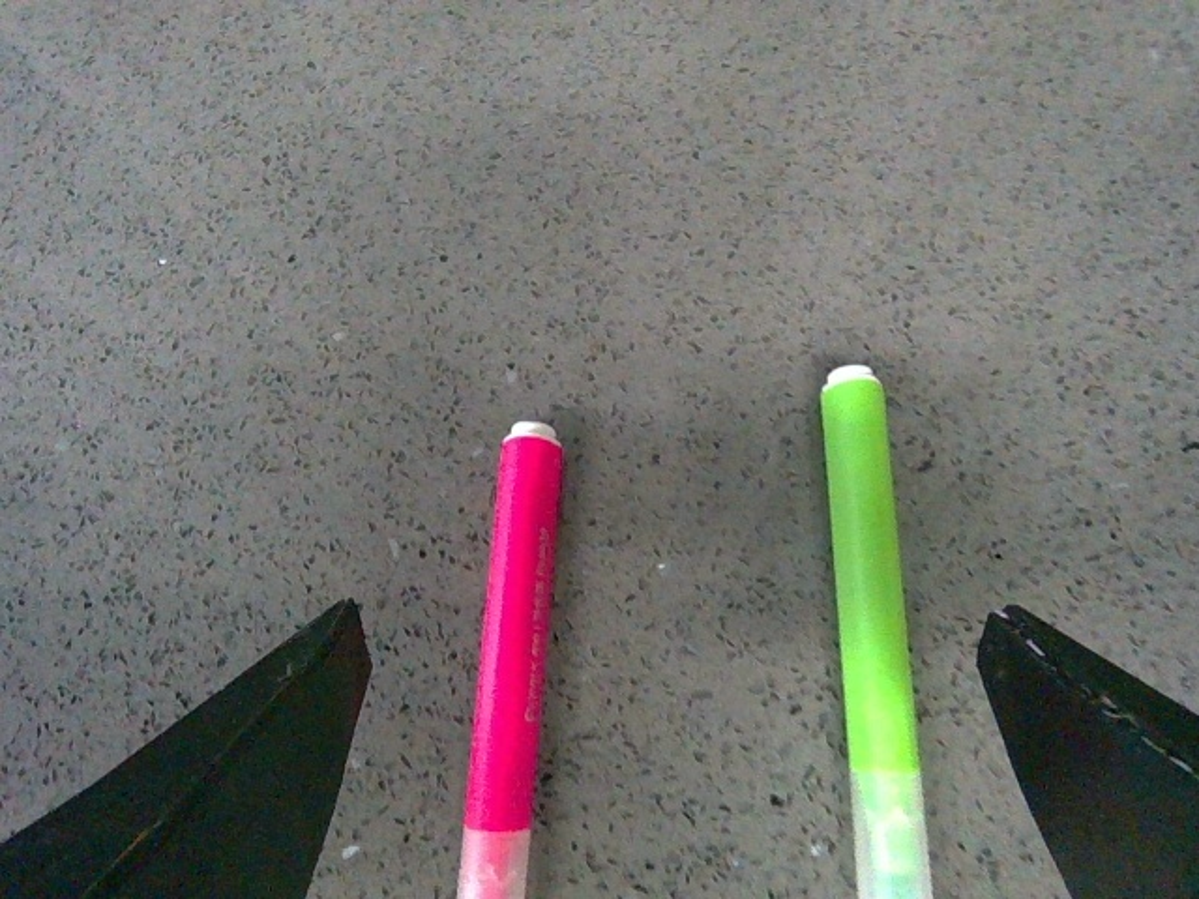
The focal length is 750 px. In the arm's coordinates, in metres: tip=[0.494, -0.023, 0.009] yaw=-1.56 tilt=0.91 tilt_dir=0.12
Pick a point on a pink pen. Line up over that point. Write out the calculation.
Pink pen: at (501, 778)
Where the gripper would land: (675, 681)
Error right in the picture ≈ -0.038 m
Error up in the picture ≈ -0.022 m
Picture right, in the arm's axes = (cos(yaw), sin(yaw)) = (cos(-1.56), sin(-1.56)) = (0.011, -1.000)
Picture up, in the arm's axes = (-sin(yaw), cos(yaw)) = (1.000, 0.011)
Move = error right × picture right + error up × picture up = -0.038 × (0.011, -1.000) + (-0.022) × (1.000, 0.011) = (-0.022, 0.038) m
Target = tip + move = (0.494, -0.023) + (-0.022, 0.038) = (0.472, 0.015) m
Distance to move = √((-0.022)² + 0.038²) = 0.044 m
Lined up to begin with (within 0.02 m)? 0.044 ≥ 0.02, so no
